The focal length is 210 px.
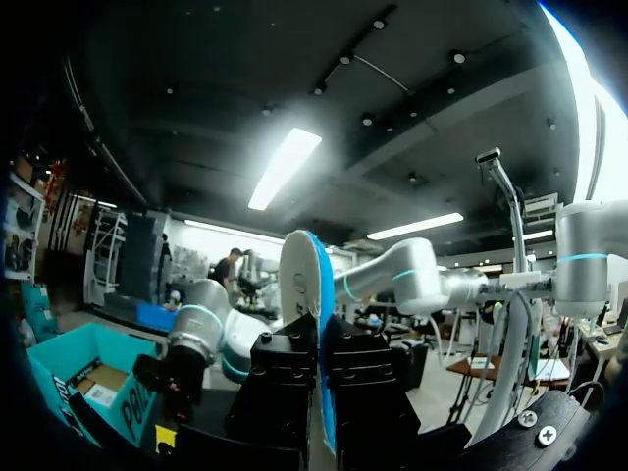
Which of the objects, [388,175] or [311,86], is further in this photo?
[388,175]

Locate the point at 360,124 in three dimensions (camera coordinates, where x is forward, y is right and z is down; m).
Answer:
(2.351, 0.529, -1.531)

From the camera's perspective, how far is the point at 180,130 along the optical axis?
2188 millimetres

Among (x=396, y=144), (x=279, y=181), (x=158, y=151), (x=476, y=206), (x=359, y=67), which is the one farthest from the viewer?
(x=476, y=206)

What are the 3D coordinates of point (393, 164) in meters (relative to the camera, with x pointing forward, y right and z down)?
(3.086, 1.214, -1.272)

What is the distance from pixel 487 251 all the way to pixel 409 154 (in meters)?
4.695

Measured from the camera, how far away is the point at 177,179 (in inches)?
159.22

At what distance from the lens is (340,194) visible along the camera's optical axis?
4202 mm

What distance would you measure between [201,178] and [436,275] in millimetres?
4883

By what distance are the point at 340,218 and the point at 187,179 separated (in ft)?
13.209

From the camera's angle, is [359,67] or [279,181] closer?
[359,67]

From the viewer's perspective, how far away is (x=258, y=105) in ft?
7.058

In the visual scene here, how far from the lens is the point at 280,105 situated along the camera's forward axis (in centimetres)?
216.0

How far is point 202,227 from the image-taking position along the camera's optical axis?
5463mm

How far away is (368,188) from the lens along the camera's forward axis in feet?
11.831

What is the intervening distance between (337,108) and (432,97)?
3.765ft

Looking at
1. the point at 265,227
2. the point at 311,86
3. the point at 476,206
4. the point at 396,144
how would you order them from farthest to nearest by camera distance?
the point at 265,227 → the point at 476,206 → the point at 396,144 → the point at 311,86

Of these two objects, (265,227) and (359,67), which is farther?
(265,227)

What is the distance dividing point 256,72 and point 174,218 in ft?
17.166

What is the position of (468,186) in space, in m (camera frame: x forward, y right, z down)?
(3.145, 2.861, -1.060)

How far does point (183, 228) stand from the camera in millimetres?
5174

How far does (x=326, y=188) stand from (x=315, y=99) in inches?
73.21

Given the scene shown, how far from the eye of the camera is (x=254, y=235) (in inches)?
238.36
